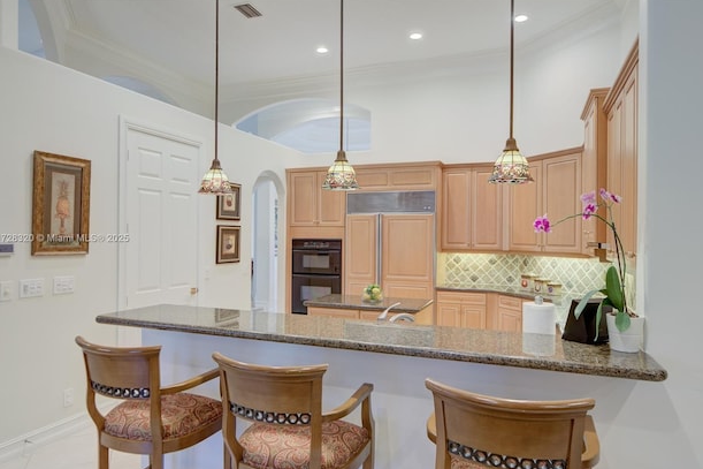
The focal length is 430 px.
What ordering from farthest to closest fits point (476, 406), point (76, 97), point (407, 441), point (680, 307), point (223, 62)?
1. point (223, 62)
2. point (76, 97)
3. point (407, 441)
4. point (680, 307)
5. point (476, 406)

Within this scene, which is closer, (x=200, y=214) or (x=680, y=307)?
(x=680, y=307)

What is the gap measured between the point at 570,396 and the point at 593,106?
237 cm

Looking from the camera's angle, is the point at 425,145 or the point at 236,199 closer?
the point at 236,199

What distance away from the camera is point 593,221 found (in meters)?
3.30

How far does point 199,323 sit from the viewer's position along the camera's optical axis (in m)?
2.18

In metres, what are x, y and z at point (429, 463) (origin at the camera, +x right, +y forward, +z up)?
(0.35, 1.91, -1.03)

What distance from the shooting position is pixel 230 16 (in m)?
4.37

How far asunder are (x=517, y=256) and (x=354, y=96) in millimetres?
3030

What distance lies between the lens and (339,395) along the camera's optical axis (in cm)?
203

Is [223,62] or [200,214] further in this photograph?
[223,62]

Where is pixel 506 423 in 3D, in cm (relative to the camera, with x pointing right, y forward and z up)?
(45, 123, -54)

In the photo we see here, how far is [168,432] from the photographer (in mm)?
1841

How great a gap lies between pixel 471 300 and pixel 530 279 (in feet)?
2.31

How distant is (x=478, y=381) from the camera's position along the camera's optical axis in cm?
181

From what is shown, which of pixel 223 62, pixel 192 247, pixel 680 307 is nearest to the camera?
pixel 680 307

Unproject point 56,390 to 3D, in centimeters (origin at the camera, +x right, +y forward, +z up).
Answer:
(-212, 306, -112)

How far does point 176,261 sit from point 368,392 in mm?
2901

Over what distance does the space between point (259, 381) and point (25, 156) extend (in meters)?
2.52

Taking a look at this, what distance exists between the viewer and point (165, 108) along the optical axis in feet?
12.9

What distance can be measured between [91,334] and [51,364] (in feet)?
1.11

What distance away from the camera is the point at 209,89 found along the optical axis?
6.44 m

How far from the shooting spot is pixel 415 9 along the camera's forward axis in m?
4.23
